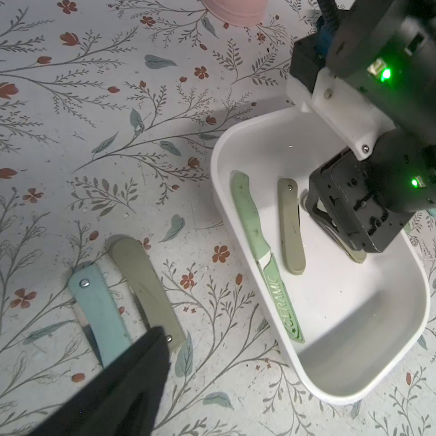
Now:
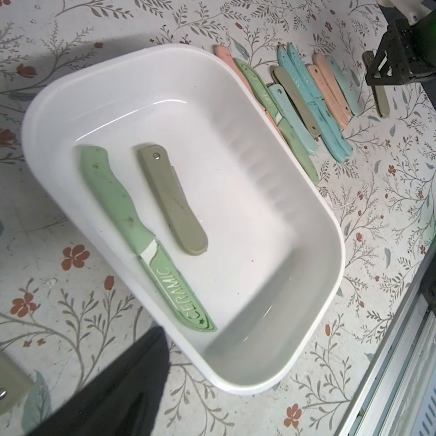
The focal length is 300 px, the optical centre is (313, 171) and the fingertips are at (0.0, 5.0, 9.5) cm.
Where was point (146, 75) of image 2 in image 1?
[286, 126]
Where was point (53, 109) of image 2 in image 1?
[229, 146]
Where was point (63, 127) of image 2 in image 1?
[228, 158]
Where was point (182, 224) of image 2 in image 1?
[291, 245]
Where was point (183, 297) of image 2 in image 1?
[283, 304]
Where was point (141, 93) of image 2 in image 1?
[281, 138]
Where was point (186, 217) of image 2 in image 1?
[295, 240]
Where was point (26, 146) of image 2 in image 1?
[213, 168]
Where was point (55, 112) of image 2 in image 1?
[229, 148]
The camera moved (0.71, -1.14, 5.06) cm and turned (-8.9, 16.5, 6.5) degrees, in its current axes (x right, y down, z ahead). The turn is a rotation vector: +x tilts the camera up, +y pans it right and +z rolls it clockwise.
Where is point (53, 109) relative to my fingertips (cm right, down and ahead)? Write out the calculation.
Match in image 1: (229, 146)
Lens distortion: small
Without the rotation = (229, 146) rotated by (8.9, -16.5, -6.5) degrees = (115, 108)
Shift in x = 115 - 53 = 62 px
Pixels from centre = 115 - 313 = -198 px
Depth = (focal length · move right - pixels from centre · move ahead) / shift = (300 · 0.71 - (-198) · 5.06) / 62 = (213 - (-1001.88)) / 62 = 1214.88 / 62 = 19.6 cm
Right of the camera ≈ -17.1 cm
Down from the camera ≈ -3.8 cm
Offset = (right, down, depth) - fingertips = (-17.1, -3.8, 19.6) - (0.0, 5.0, 9.5) = (-17.1, -8.8, 10.1) cm
Between the fingers? no
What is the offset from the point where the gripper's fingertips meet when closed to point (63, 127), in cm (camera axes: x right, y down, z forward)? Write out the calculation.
Match in image 1: (228, 158)
Lens distortion: small
Without the rotation = (228, 158) rotated by (8.9, -16.5, -6.5) degrees = (117, 122)
Shift in x = 117 - 63 = 54 px
Pixels from centre = 117 - 313 = -196 px
Depth = (focal length · move right - pixels from centre · move ahead) / shift = (300 · 0.71 - (-196) · 5.06) / 54 = (213 - (-991.76)) / 54 = 1204.76 / 54 = 22.3 cm
Right of the camera ≈ -18.7 cm
Down from the camera ≈ -3.1 cm
Offset = (right, down, depth) - fingertips = (-18.7, -3.1, 22.3) - (0.0, 5.0, 9.5) = (-18.7, -8.1, 12.8) cm
Between the fingers? no
